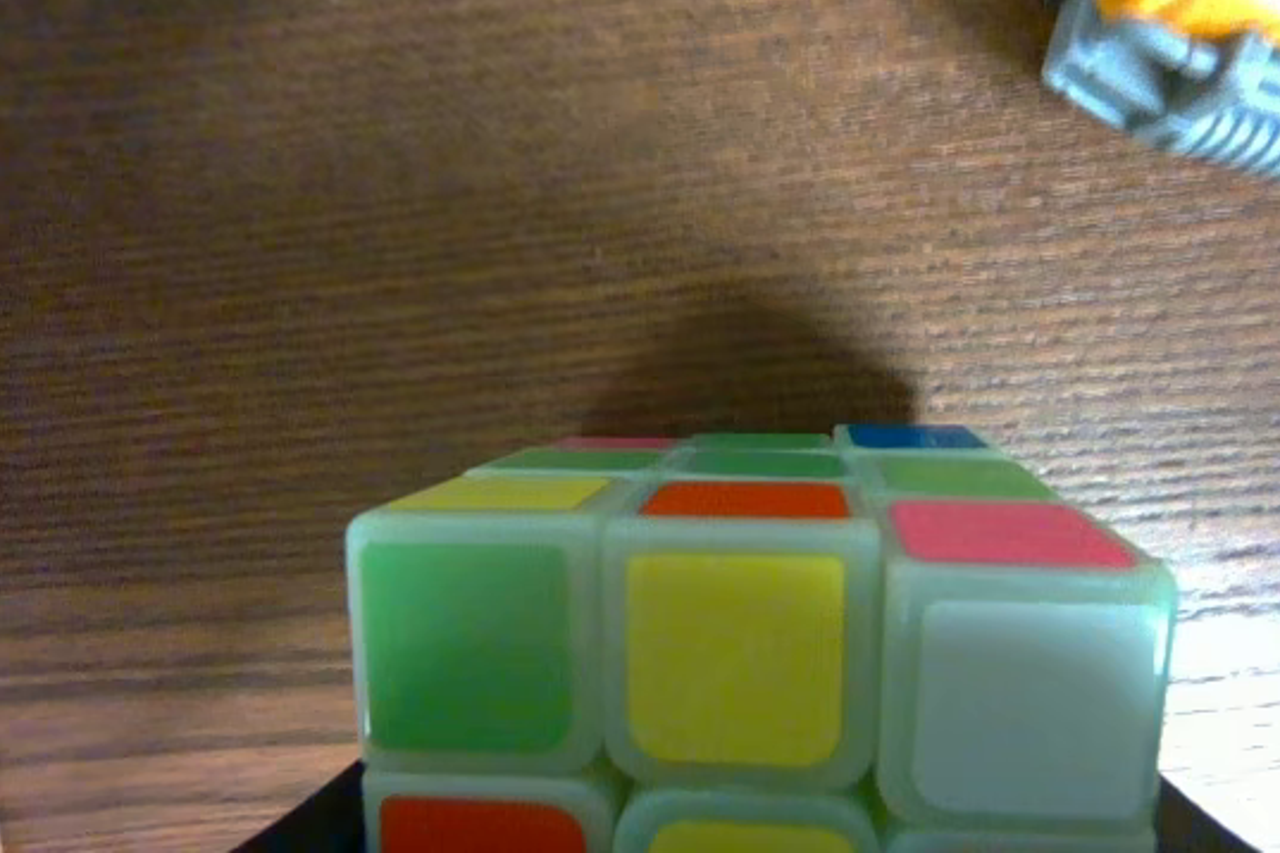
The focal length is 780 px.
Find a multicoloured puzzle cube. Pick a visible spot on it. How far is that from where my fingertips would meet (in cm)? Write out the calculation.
Where the fingertips would meet: pixel (725, 705), depth ≈ 9.5 cm
Multicoloured puzzle cube: pixel (763, 642), depth ≈ 5.7 cm
Forward = object depth - fingertip depth = 5.7 - 9.5 = -3.8 cm
Right of the fingertips ≈ 0.3 cm
Down from the fingertips ≈ -1.8 cm
Straight-line distance = √(forward² + right² + down²) = √((-3.8)² + 0.3² + (-1.8)²) = 4.2 cm
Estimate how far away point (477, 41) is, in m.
0.105
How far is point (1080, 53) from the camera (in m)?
0.082
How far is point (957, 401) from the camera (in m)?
0.111
